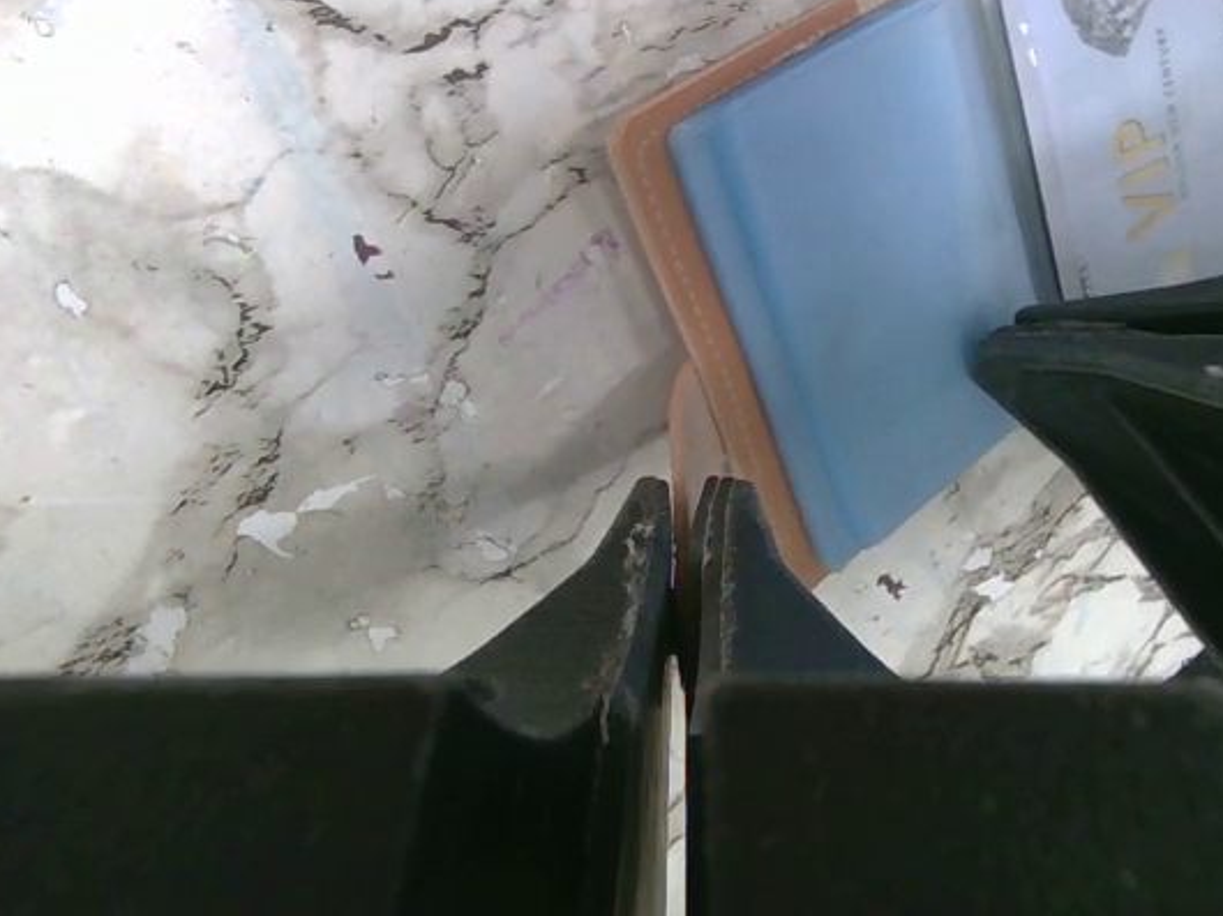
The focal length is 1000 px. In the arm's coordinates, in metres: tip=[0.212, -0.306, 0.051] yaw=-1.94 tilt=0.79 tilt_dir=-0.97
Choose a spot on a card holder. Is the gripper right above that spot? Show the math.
Card holder: at (822, 167)
Where the gripper would land: (601, 433)
Error right in the image ~ 0.037 m
Error up in the image ~ 0.046 m
Image right, in the arm's axes = (cos(yaw), sin(yaw)) = (cos(-1.94), sin(-1.94)) = (-0.361, -0.933)
Image up, in the arm's axes = (-sin(yaw), cos(yaw)) = (0.933, -0.361)
Move = error right * image right + error up * image up = 0.037 * (-0.361, -0.933) + 0.046 * (0.933, -0.361) = (0.030, -0.051) m
Target = tip + move = (0.212, -0.306) + (0.030, -0.051) = (0.242, -0.357) m
Distance to move = sqrt(0.030**2 + (-0.051)**2) = 0.059 m
Lined up (within 0.02 m)? 0.059 >= 0.02, so no
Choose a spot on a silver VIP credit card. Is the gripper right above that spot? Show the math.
Silver VIP credit card: at (1136, 21)
Where the gripper would land: (601, 433)
Error right in the image ~ 0.106 m
Error up in the image ~ 0.074 m
Image right, in the arm's axes = (cos(yaw), sin(yaw)) = (cos(-1.94), sin(-1.94)) = (-0.361, -0.933)
Image up, in the arm's axes = (-sin(yaw), cos(yaw)) = (0.933, -0.361)
Move = error right * image right + error up * image up = 0.106 * (-0.361, -0.933) + 0.074 * (0.933, -0.361) = (0.031, -0.126) m
Target = tip + move = (0.212, -0.306) + (0.031, -0.126) = (0.243, -0.432) m
Distance to move = sqrt(0.031**2 + (-0.126)**2) = 0.130 m
Lined up (within 0.02 m)? 0.130 >= 0.02, so no
